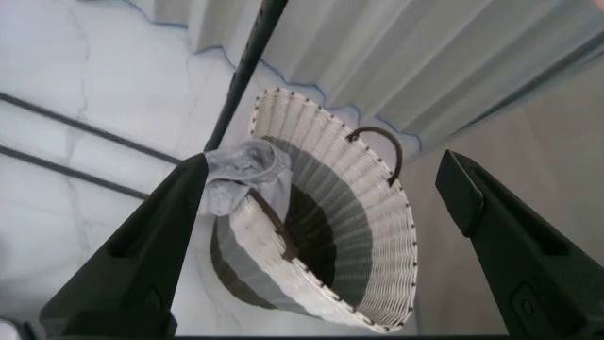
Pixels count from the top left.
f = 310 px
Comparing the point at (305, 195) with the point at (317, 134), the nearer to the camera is the point at (317, 134).
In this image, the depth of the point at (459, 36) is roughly 105.3 centimetres.
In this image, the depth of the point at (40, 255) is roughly 70.7 centimetres.
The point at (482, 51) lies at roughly 109.5 centimetres from the camera.
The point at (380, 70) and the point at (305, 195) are 64.3 centimetres apart.
